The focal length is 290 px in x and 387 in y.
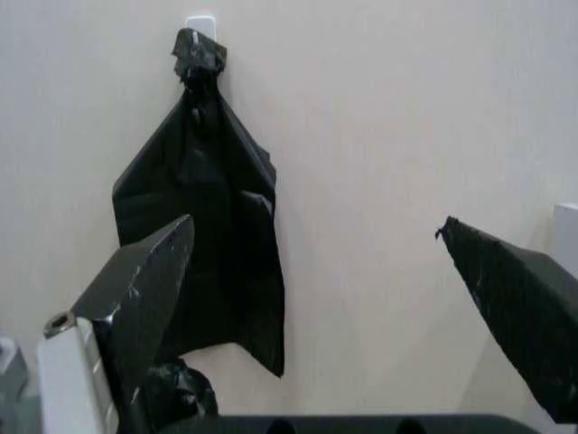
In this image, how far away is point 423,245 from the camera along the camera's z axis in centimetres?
52.9

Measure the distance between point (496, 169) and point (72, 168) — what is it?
2.453ft

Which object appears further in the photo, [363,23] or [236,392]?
[236,392]

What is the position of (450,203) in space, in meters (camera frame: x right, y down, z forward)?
(0.290, -0.020, 0.515)

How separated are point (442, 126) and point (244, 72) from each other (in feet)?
1.12

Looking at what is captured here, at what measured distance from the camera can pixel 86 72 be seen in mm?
494

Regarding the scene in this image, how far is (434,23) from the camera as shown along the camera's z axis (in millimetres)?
466

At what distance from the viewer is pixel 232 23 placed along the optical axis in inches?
18.73

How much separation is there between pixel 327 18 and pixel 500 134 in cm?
32.8

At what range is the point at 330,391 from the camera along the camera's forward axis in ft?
1.91

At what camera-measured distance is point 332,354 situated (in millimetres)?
569

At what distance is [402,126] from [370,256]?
0.18m

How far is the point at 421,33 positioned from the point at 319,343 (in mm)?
443

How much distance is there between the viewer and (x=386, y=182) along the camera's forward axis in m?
0.51

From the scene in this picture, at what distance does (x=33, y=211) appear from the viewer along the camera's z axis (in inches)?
21.04

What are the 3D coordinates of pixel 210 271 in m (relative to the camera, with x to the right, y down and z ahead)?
(-0.137, 0.072, 0.532)

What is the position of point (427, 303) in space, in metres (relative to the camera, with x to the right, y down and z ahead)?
(0.266, 0.119, 0.547)

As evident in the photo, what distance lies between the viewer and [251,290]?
50.3cm

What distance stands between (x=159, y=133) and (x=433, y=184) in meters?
0.47
